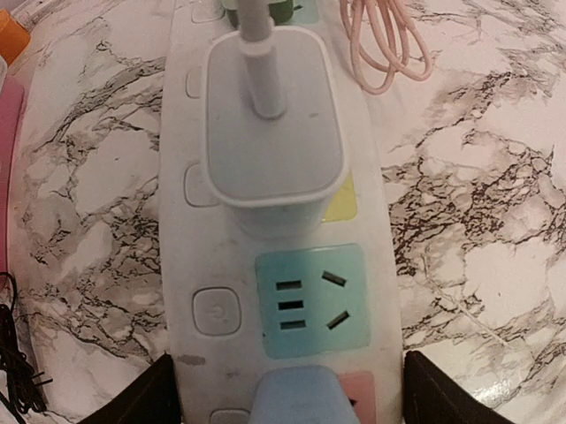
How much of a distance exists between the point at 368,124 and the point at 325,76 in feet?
0.149

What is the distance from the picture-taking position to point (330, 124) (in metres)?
0.061

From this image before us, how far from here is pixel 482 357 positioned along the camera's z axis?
0.112m

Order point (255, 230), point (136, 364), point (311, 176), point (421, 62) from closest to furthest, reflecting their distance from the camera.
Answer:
point (311, 176) → point (255, 230) → point (136, 364) → point (421, 62)

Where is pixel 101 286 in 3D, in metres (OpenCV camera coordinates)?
(-0.091, 0.033, 0.123)

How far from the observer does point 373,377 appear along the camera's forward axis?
0.086 meters

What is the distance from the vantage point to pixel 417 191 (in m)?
0.126

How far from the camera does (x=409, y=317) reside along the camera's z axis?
117 millimetres

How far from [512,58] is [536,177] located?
0.275 ft

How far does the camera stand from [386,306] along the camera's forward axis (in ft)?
0.298

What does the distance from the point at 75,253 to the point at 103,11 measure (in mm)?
177

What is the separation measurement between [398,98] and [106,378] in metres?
0.202

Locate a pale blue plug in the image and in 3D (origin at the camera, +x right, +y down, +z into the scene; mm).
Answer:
(296, 398), at (2, 46, 66)

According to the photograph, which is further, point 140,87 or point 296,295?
point 140,87

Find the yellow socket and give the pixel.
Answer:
(340, 199)

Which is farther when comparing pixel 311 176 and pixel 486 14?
pixel 486 14

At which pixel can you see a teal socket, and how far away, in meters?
[309, 301], 0.091 meters

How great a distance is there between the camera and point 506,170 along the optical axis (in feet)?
0.415

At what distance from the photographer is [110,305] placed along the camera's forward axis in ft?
0.399

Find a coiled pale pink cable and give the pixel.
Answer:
(385, 49)

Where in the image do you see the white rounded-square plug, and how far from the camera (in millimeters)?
(270, 132), 61 millimeters

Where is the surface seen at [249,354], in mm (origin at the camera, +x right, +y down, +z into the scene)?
(-12, 43, 88)
